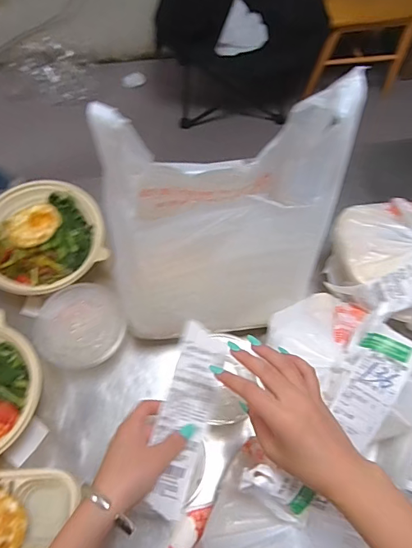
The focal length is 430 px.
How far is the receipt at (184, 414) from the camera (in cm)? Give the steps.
Edge pixels: (210, 332), (157, 513)
Actual size ~ 20.0 cm
Apparent size = sqrt((210 - 157)**2 + (513 - 332)**2) = 189 px
Depth = focal length * actual size / apparent size = 430 * 20.0 / 189 = 45.5 cm
